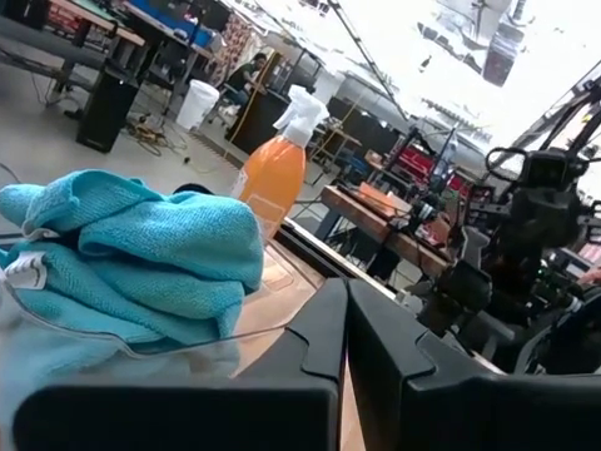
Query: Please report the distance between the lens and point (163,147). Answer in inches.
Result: I'd estimate 171.2 in.
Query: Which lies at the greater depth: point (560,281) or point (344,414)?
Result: It's point (560,281).
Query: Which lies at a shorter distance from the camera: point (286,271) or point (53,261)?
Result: Point (53,261) is closer.
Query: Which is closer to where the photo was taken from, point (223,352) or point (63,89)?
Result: That would be point (223,352).
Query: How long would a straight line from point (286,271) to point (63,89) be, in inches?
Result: About 157.3 in apart.
